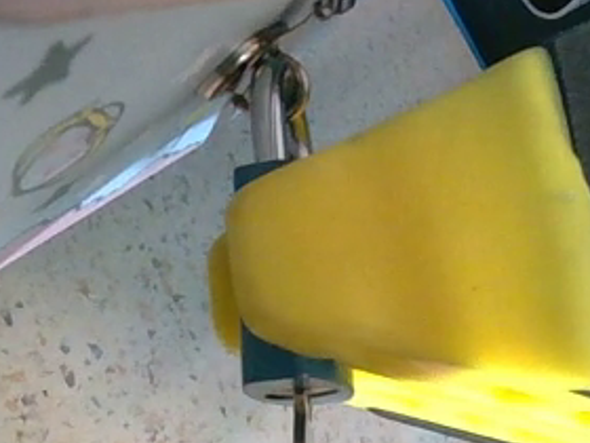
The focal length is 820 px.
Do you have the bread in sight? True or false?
False
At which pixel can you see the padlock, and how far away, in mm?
[262, 363], 94 mm
